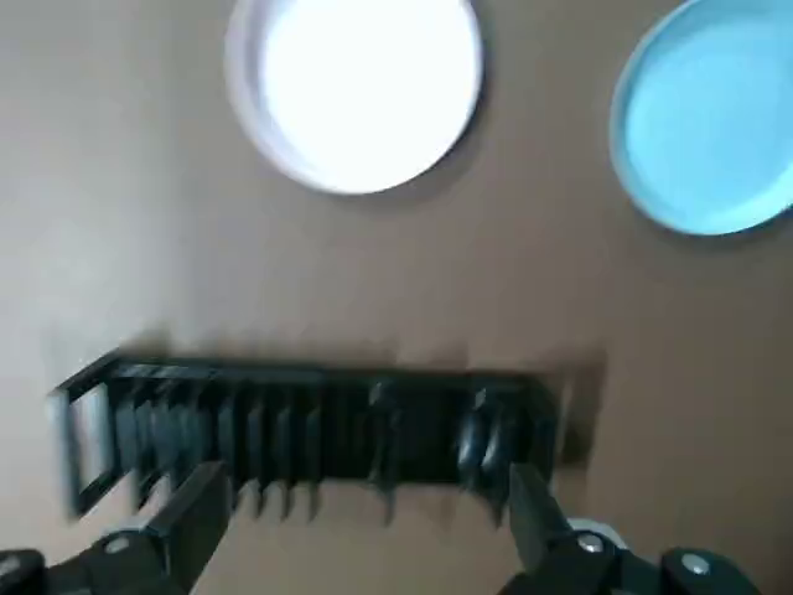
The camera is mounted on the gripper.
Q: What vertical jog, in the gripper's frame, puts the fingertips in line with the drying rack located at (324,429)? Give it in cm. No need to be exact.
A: The up/down move of the end effector in its own frame that lines it up with the drying rack located at (324,429) is 9 cm down.
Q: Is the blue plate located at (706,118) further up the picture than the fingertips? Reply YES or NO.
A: YES.
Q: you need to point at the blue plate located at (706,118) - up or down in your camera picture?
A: Head up to aim at the blue plate located at (706,118).
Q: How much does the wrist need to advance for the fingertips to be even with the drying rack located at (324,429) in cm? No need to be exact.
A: 27 cm more.
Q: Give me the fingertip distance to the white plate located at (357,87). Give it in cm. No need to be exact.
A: About 32 cm from the white plate located at (357,87).
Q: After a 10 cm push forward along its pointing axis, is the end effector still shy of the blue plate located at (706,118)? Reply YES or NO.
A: YES.
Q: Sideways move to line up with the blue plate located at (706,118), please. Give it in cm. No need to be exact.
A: Best guess: 26 cm to the right.
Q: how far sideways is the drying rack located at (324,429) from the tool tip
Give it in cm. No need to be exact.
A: That's 6 cm to the left.
